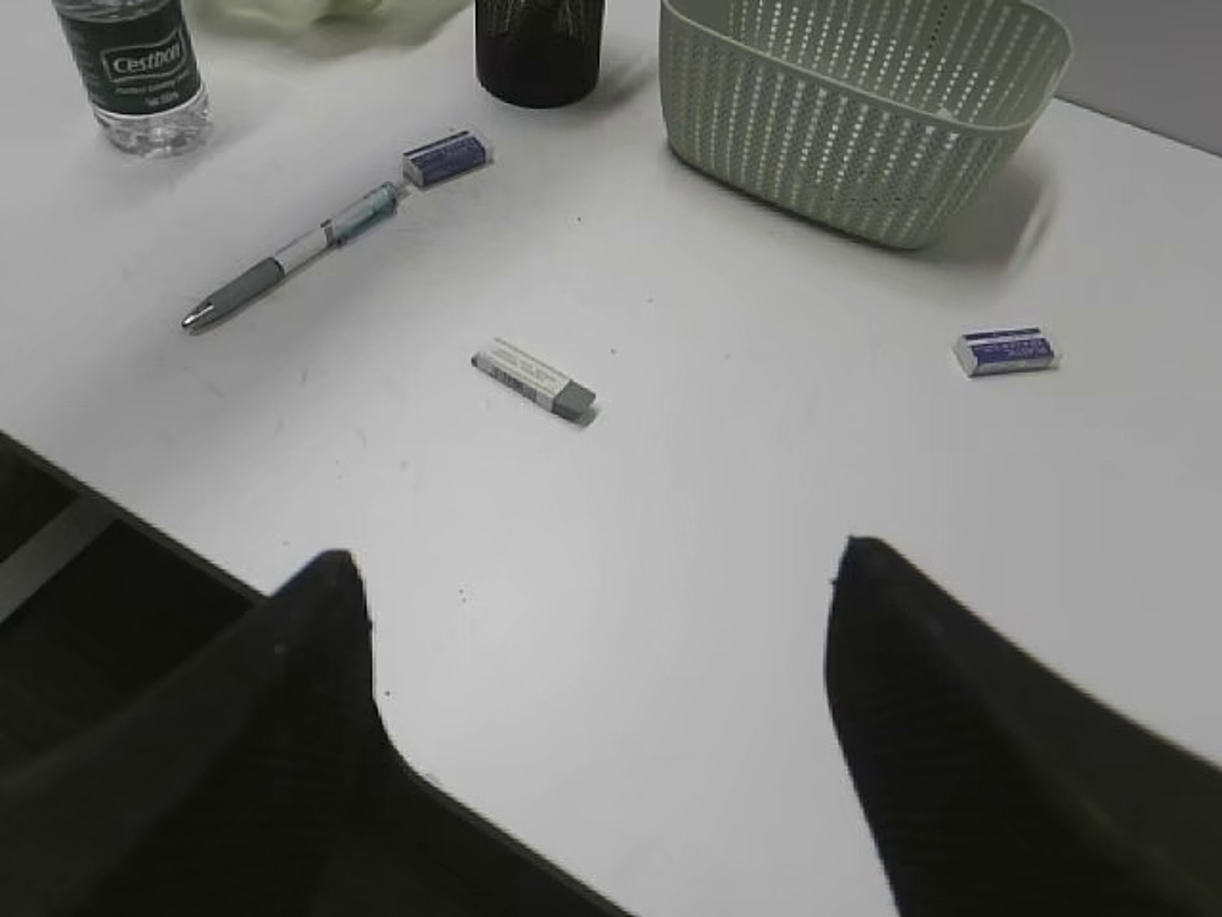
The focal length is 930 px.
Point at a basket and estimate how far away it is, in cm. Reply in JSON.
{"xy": [863, 115], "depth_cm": 45.7}
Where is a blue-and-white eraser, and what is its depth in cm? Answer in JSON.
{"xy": [1024, 348], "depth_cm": 46.6}
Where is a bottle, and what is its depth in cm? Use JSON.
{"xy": [134, 52], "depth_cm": 46.9}
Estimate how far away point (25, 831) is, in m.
0.063
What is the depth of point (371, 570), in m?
0.373
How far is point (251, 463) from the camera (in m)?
0.400
